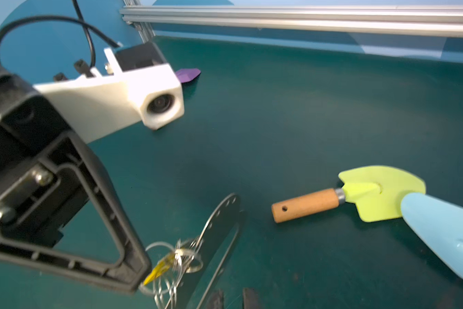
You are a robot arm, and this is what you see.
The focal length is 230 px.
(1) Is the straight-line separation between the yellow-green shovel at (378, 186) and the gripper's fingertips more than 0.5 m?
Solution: No
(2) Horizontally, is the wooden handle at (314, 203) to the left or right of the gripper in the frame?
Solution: right
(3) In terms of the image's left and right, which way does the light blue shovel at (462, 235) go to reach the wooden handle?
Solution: left
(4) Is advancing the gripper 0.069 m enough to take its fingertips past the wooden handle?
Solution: No
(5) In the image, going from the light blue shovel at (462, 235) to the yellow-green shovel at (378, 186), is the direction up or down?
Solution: up
